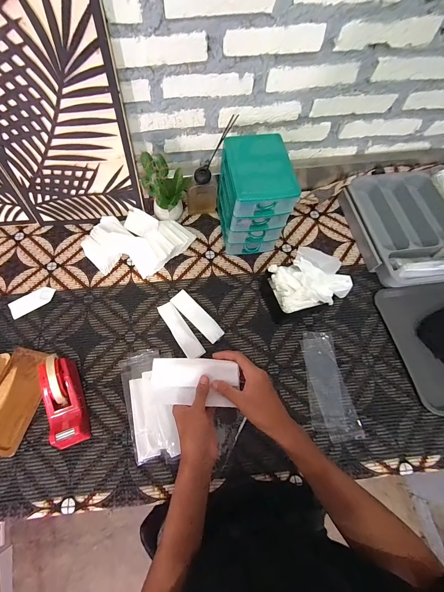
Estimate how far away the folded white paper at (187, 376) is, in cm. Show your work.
Opposite edges: (150, 380), (240, 384)
Actual span ≈ 15.1 cm
Apparent span = √((240 − 150)² + (384 − 380)²) = 90 px
Focal length ≈ 270 px
Depth = focal length × actual span / apparent span = 270 × 15.1 / 90 = 45.3 cm
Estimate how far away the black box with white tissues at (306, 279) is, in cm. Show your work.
Opposite edges: (264, 299), (341, 264)
Actual span ≈ 19.5 cm
Apparent span = √((341 − 264)² + (299 − 264)²) = 85 px
Depth = focal length × actual span / apparent span = 270 × 19.5 / 85 = 61.9 cm
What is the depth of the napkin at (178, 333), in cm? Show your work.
Opposite edges: (162, 305), (198, 357)
Actual span ≈ 15.0 cm
Apparent span = √((198 − 162)² + (357 − 305)²) = 63 px
Depth = focal length × actual span / apparent span = 270 × 15.0 / 63 = 64.3 cm
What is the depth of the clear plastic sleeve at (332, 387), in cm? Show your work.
Opposite edges: (303, 333), (342, 442)
Actual span ≈ 25.2 cm
Apparent span = √((342 − 303)² + (442 − 333)²) = 116 px
Depth = focal length × actual span / apparent span = 270 × 25.2 / 116 = 58.7 cm
